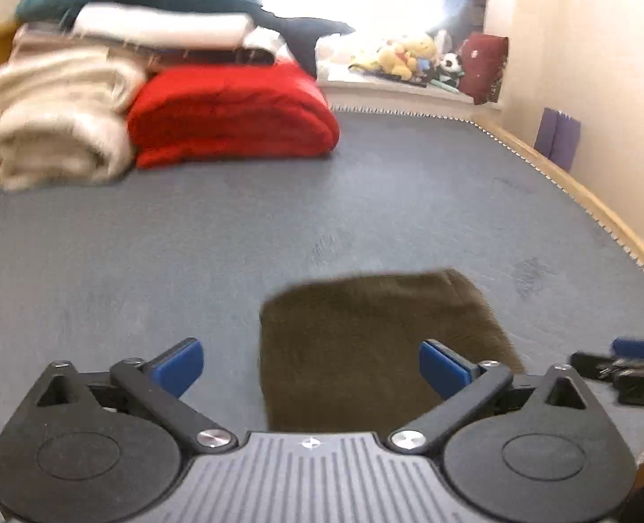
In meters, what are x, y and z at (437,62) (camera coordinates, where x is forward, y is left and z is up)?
(1.378, -0.578, 0.990)

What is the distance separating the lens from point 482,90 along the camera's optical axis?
1315 mm

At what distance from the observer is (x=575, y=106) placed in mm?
1131

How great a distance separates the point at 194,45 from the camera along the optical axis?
2.360ft

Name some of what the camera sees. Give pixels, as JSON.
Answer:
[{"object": "pants", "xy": [367, 338]}]

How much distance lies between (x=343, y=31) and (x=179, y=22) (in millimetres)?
479

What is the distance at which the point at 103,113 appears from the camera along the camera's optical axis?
0.699 m

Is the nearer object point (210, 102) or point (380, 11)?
point (210, 102)

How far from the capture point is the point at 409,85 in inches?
53.41

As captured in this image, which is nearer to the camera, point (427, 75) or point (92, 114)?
point (92, 114)

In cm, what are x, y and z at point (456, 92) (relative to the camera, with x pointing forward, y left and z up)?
(139.2, -65.8, 82.4)

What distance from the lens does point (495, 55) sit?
118.2cm

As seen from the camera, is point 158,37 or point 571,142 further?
point 571,142

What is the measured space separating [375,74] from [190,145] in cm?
105.7

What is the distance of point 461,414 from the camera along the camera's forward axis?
73 mm

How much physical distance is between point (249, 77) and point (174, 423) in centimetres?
88.5

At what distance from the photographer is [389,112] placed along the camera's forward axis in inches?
54.86

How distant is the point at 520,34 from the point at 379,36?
73.4cm
